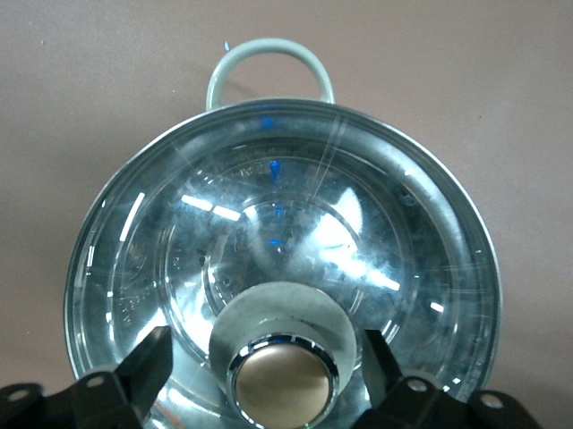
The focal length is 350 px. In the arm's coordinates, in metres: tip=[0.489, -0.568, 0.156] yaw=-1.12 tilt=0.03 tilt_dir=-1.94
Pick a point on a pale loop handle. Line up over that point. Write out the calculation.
Pale loop handle: at (257, 46)
Where the gripper would land: (267, 349)
Error right in the image ≈ -0.003 m
Error up in the image ≈ 0.152 m
Image right, in the arm's axes = (cos(yaw), sin(yaw)) = (cos(-1.12), sin(-1.12)) = (0.436, -0.900)
Image up, in the arm's axes = (-sin(yaw), cos(yaw)) = (0.900, 0.436)
Move = error right × image right + error up × image up = -0.003 × (0.436, -0.900) + 0.152 × (0.900, 0.436) = (0.135, 0.069) m
Goal = tip + move = (0.489, -0.568) + (0.135, 0.069) = (0.624, -0.499) m
Length of the move = √(0.135² + 0.069²) = 0.152 m
Lined up before moving (within 0.02 m)? 0.152 ≥ 0.02, so no
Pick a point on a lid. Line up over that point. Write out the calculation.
Lid: at (343, 173)
Where the gripper would land: (267, 349)
Error right in the image ≈ 0.048 m
Error up in the image ≈ 0.083 m
Image right, in the arm's axes = (cos(yaw), sin(yaw)) = (cos(-1.12), sin(-1.12)) = (0.436, -0.900)
Image up, in the arm's axes = (-sin(yaw), cos(yaw)) = (0.900, 0.436)
Move = error right × image right + error up × image up = 0.048 × (0.436, -0.900) + 0.083 × (0.900, 0.436) = (0.096, -0.007) m
Goal = tip + move = (0.489, -0.568) + (0.096, -0.007) = (0.585, -0.575) m
Length of the move = √(0.096² + (-0.007)²) = 0.096 m
Lined up before moving (within 0.02 m)? 0.096 ≥ 0.02, so no
